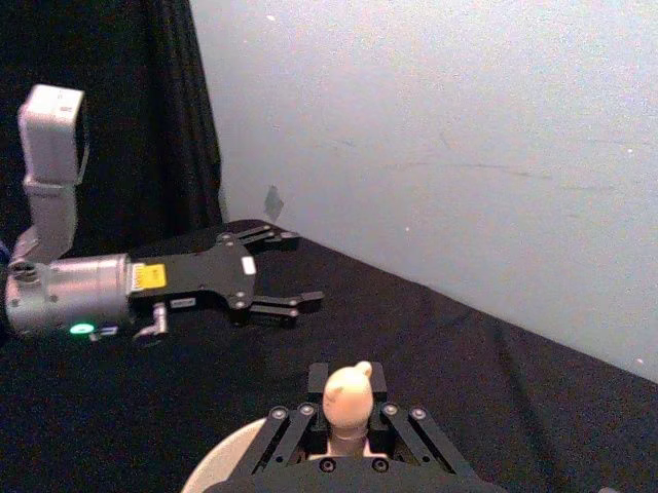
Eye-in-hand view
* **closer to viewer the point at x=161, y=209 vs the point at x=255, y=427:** the point at x=255, y=427
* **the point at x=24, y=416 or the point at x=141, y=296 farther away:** the point at x=24, y=416
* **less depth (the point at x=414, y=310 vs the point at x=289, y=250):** the point at x=289, y=250
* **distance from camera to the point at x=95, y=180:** 83.8 cm
